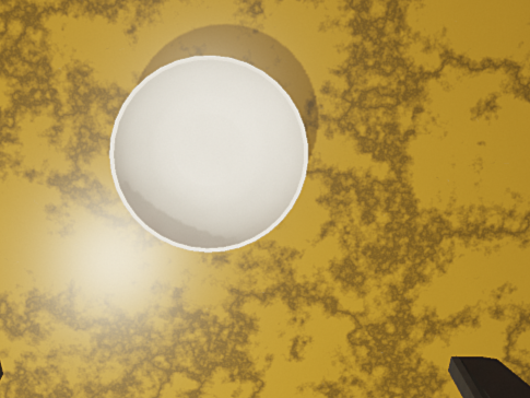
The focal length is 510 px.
the bowl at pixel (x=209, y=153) horizontal offset from tool tip (centimeters; count right as positive): -1.3
the spot at pixel (x=261, y=132) lateral offset from the jaws (centimeters; use signs: + is right): 3.3
fingers to the bowl forward along the approach axis (centimeters): 33.4
left or right from the jaws to the spot at pixel (x=389, y=282): right
